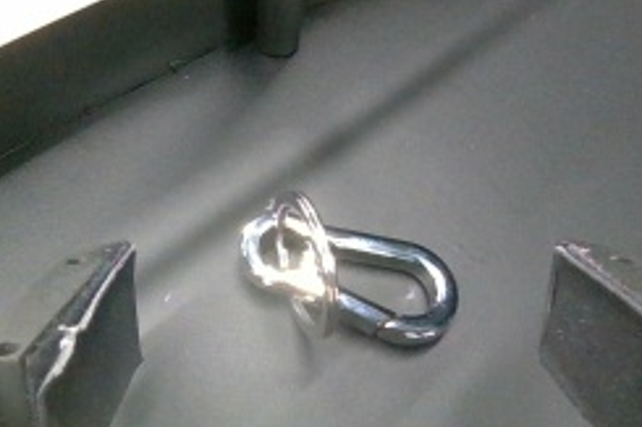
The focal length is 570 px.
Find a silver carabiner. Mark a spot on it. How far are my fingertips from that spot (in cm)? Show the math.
Where the fingertips would meet: pixel (334, 276), depth ≈ 11.4 cm
Silver carabiner: pixel (310, 244), depth ≈ 13.1 cm
Forward = object depth − fingertip depth = 13.1 − 11.4 = 1.7 cm
Right of the fingertips ≈ -0.4 cm
Down from the fingertips ≈ -0.6 cm
Distance = √(forward² + right² + down²) = √(1.7² + (-0.4)² + (-0.6)²) = 1.8 cm
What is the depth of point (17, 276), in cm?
12.5
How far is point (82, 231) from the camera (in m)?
0.131
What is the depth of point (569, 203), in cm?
14.7
